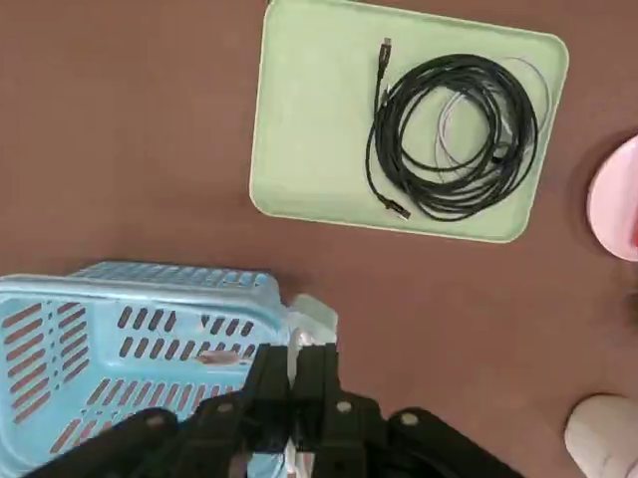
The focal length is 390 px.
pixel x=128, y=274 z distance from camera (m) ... 0.45
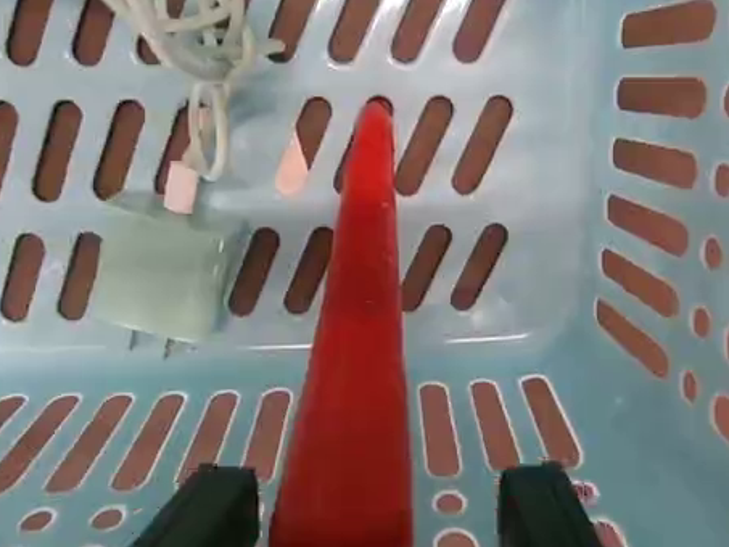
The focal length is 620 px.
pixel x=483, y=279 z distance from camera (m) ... 0.24
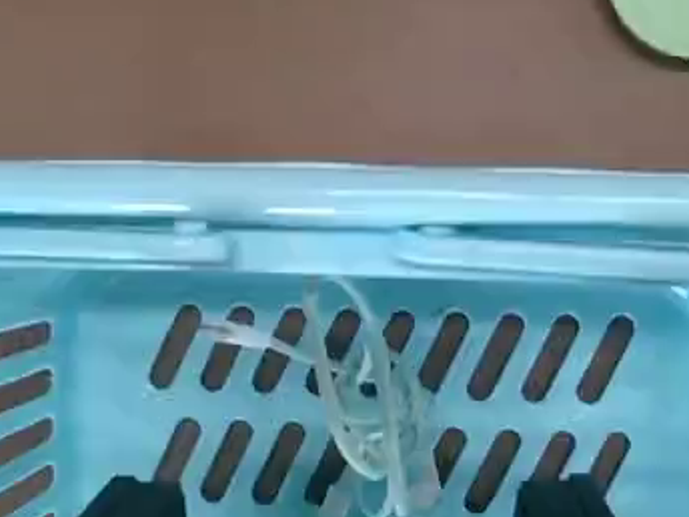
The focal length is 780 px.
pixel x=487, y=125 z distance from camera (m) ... 0.30
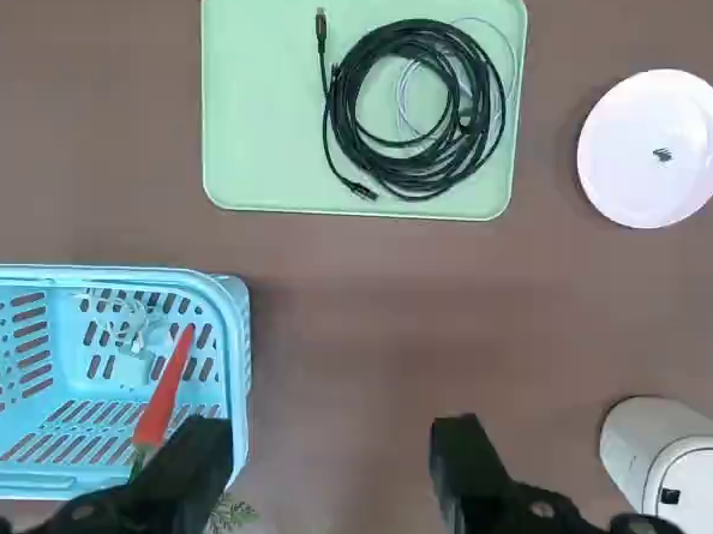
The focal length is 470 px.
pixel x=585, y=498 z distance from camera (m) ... 0.64
